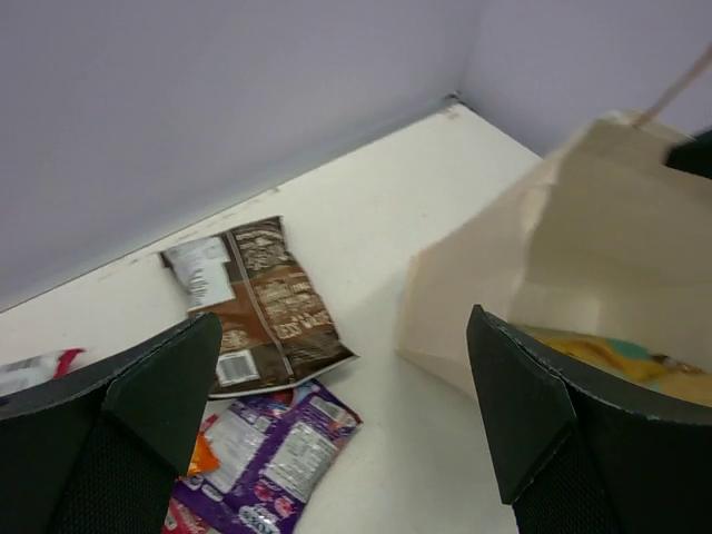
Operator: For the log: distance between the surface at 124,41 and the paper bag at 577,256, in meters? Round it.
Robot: roughly 0.54 meters
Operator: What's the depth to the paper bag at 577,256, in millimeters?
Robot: roughly 465 millimeters
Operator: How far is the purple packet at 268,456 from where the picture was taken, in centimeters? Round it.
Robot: roughly 42 centimeters
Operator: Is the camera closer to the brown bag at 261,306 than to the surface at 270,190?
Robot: yes
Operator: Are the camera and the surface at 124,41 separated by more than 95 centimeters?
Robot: no
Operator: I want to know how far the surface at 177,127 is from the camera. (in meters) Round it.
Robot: roughly 0.56 meters
